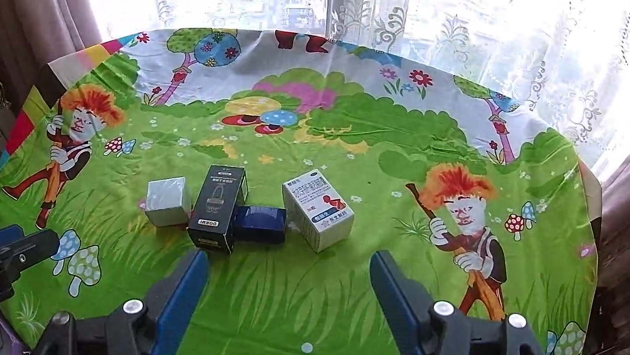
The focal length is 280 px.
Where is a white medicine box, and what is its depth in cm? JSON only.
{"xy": [167, 197], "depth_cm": 26.5}
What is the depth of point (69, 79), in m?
0.35
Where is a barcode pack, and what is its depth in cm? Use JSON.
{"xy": [324, 217], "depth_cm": 24.3}
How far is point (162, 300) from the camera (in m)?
0.08
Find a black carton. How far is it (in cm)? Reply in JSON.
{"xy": [224, 189], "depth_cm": 26.8}
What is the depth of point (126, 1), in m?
0.50
